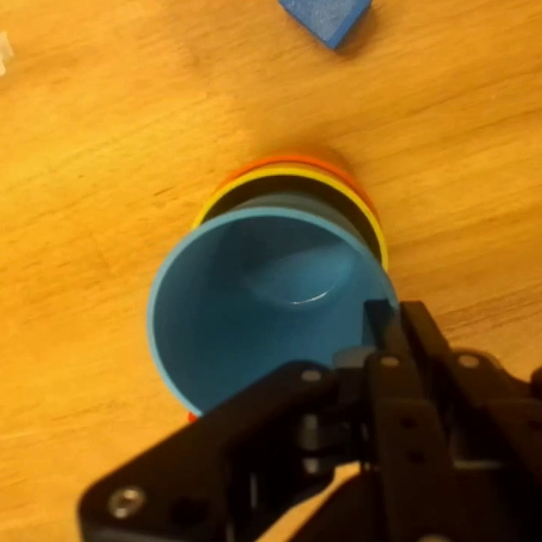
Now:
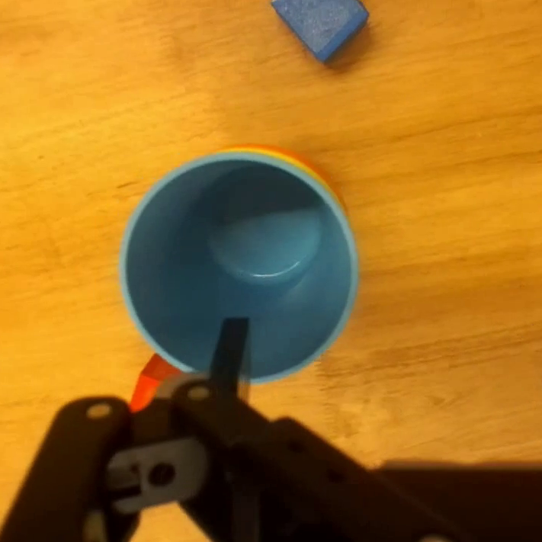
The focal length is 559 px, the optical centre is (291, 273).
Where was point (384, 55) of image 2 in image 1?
[391, 34]
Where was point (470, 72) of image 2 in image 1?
[476, 37]
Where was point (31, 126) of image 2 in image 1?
[69, 149]
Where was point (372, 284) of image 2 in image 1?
[406, 255]
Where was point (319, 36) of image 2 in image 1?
[327, 24]
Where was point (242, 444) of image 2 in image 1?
on the gripper
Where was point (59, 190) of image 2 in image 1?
[100, 205]
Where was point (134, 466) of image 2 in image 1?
on the gripper
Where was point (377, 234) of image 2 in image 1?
[405, 207]
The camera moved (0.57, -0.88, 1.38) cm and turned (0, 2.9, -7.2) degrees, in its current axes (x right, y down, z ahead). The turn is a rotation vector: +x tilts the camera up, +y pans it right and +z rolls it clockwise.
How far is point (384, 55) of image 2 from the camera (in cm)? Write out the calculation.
In image 1: (391, 34)
Lens distortion: small
Without the rotation = (391, 34) rotated by (0, -2.9, 7.2) degrees = (391, 49)
Shift in x = 391 - 384 = 7 px, too small to triangulate
Depth by eye ≈ 27.3 cm
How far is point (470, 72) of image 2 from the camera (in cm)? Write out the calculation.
In image 1: (476, 37)
Lens distortion: small
Without the rotation = (476, 37) rotated by (0, -2.9, 7.2) degrees = (473, 64)
Shift in y = 64 - 72 = -8 px, too small to triangulate
Depth by eye ≈ 27.1 cm
